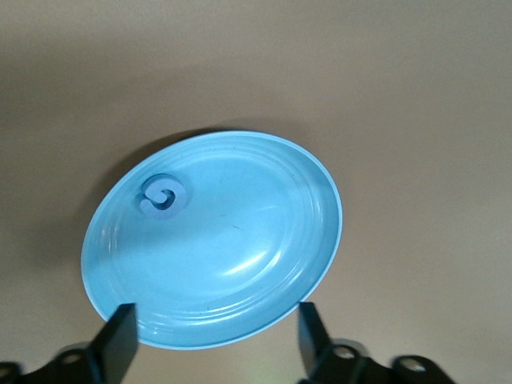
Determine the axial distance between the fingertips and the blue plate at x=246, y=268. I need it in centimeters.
13.0 cm.
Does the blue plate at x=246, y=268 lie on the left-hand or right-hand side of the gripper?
Right.
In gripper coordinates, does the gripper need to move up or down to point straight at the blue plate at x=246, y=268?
Down.
